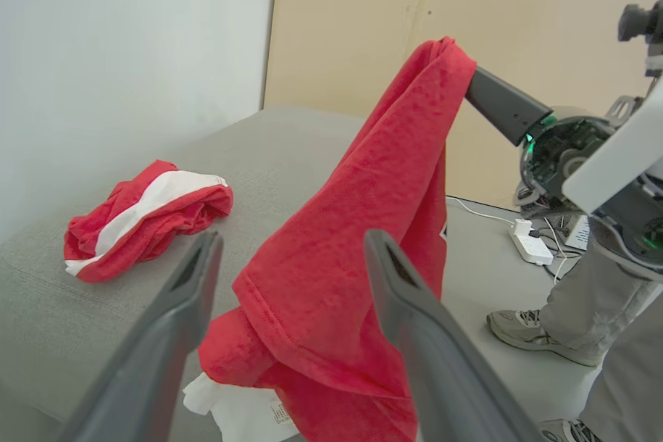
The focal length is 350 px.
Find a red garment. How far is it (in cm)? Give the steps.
Pixel: (166, 203)
Endpoints: (65, 262), (214, 175)
Apparent size = sqrt((214 - 65)^2 + (262 - 175)^2) = 173 px
Real size: about 21.1 cm
Distance from the camera = focal length * real size / apparent size = 350 * 21.1 / 173 = 42.7 cm
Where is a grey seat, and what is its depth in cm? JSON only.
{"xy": [56, 319], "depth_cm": 40.6}
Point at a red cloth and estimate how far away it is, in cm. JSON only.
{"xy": [298, 343], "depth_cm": 21.7}
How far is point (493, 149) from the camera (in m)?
1.411
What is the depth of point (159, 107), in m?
1.012
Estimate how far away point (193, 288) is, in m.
0.086
